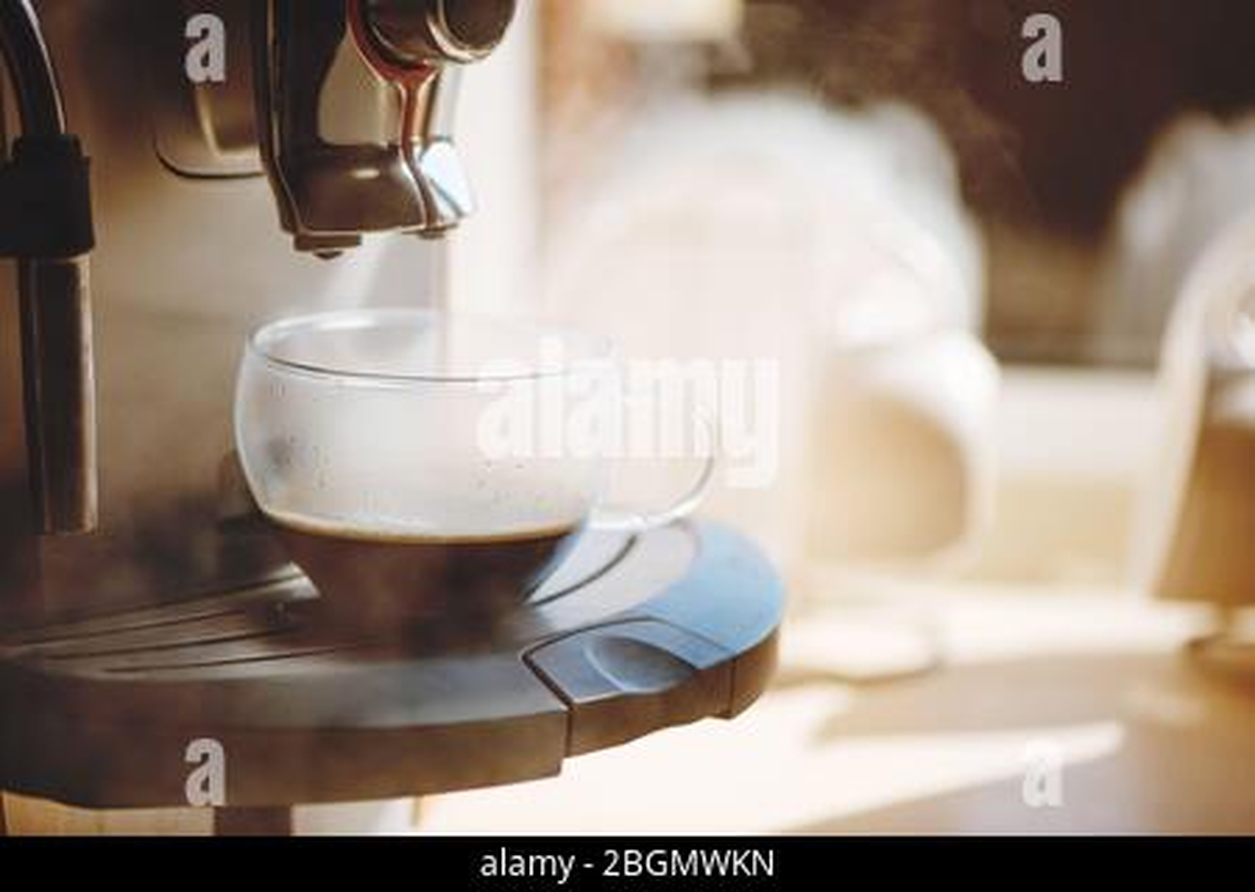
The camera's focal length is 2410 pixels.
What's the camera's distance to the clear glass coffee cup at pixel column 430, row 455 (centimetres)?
Roughly 55.6 centimetres from the viewpoint.
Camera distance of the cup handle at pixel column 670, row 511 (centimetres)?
Roughly 59.1 centimetres from the viewpoint.
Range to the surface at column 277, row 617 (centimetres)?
Roughly 56.0 centimetres.
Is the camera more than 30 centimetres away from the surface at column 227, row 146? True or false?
True
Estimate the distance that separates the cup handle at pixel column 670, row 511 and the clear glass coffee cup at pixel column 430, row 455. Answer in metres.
Around 0.067 metres.
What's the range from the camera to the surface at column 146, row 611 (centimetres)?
The surface at column 146, row 611 sits about 56.7 centimetres away.
